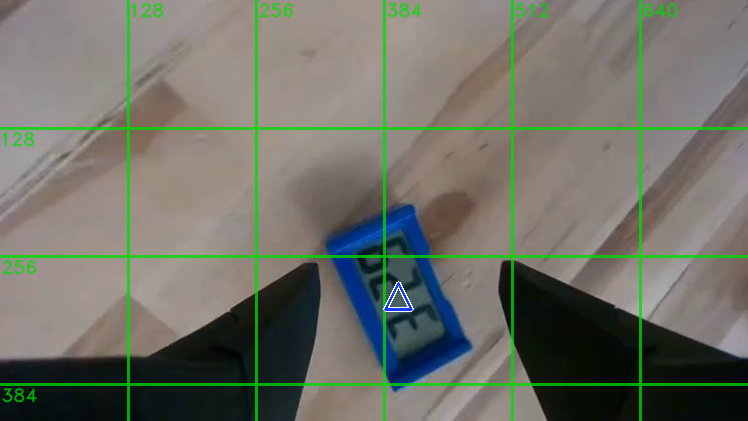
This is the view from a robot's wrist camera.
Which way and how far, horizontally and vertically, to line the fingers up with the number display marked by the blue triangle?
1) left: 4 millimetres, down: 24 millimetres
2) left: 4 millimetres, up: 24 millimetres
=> 1
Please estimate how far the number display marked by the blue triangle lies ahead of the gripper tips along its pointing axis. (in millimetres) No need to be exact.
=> 25 millimetres
